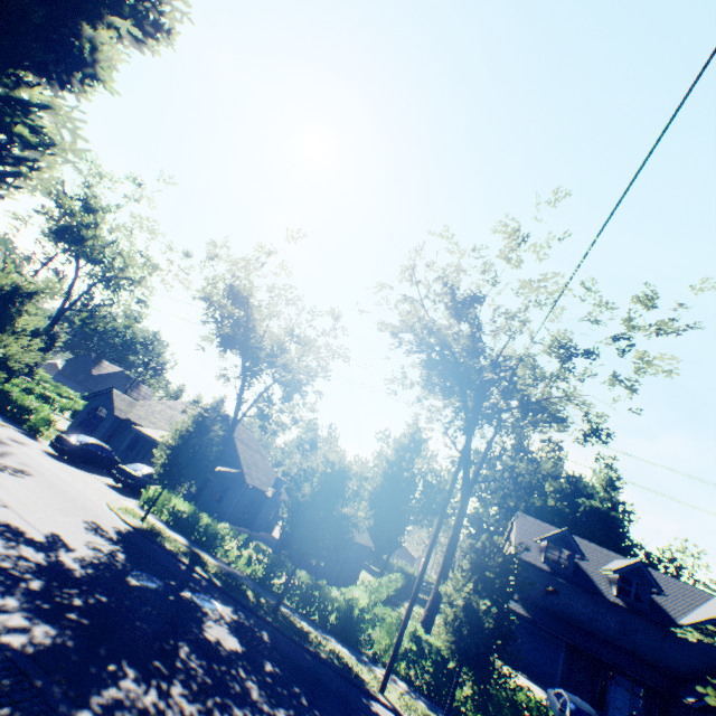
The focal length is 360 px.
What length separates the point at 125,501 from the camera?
63.8 ft

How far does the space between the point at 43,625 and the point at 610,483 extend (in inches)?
2937

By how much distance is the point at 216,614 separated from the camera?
38.9 feet

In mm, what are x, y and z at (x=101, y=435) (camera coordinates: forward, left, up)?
(33969, 24362, -7378)

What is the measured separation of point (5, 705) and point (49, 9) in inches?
527

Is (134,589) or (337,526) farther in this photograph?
(337,526)

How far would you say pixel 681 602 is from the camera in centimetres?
2730

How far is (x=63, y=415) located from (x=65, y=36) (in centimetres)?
4852

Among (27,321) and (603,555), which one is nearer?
(27,321)

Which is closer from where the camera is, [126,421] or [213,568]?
[213,568]

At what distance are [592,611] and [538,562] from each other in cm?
425

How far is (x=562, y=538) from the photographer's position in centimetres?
2864

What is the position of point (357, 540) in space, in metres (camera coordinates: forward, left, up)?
(27.84, 0.04, -14.23)

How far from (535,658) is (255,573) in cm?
2194

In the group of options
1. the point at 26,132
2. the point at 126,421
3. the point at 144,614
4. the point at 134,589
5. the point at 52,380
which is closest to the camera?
the point at 26,132

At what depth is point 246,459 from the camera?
3225 cm

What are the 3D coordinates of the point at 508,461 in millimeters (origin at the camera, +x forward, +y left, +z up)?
(73812, -31024, -21336)

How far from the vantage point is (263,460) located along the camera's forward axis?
120 feet

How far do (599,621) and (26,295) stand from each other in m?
37.3

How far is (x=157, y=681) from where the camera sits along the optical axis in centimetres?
734

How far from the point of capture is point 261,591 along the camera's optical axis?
1638 centimetres

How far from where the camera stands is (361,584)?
891 inches

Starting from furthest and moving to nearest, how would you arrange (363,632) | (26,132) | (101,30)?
(363,632), (101,30), (26,132)
